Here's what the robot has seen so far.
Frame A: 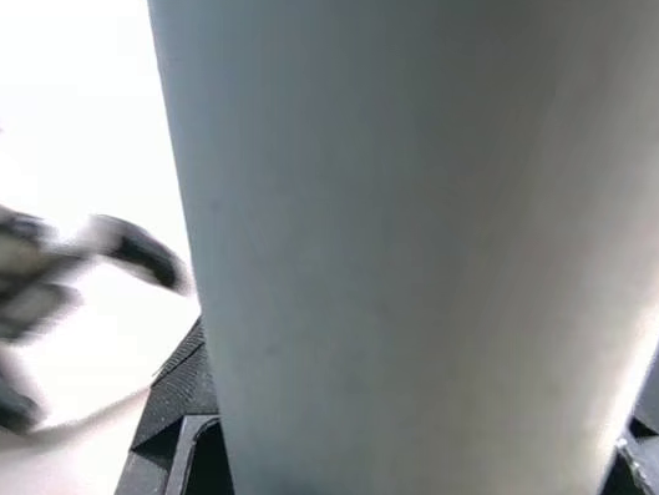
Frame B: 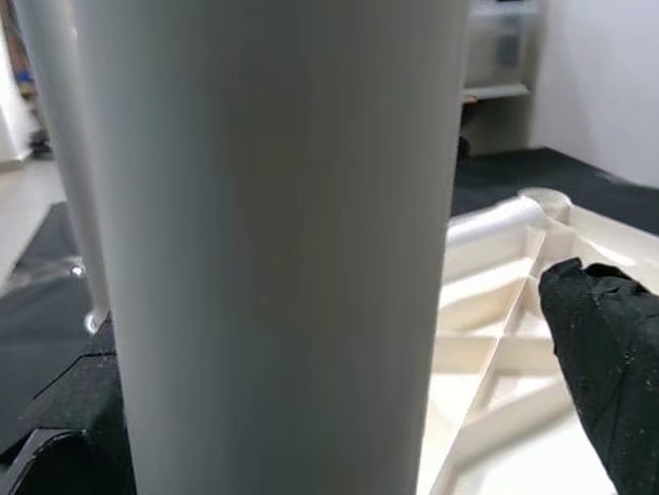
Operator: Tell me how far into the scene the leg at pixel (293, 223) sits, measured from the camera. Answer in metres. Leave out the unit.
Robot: 0.047
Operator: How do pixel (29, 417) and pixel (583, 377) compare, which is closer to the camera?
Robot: pixel (29, 417)
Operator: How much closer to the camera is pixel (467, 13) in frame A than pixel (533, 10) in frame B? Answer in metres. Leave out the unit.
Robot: 0.802
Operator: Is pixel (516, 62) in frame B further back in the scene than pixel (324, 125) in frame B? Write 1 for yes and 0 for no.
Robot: 1
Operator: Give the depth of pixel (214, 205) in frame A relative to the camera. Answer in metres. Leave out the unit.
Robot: 0.049
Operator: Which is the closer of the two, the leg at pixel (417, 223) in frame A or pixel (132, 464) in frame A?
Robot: leg at pixel (417, 223) in frame A
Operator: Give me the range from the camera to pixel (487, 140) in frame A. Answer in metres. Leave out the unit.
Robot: 0.038
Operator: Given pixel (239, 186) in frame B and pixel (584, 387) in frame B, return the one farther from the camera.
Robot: pixel (584, 387) in frame B
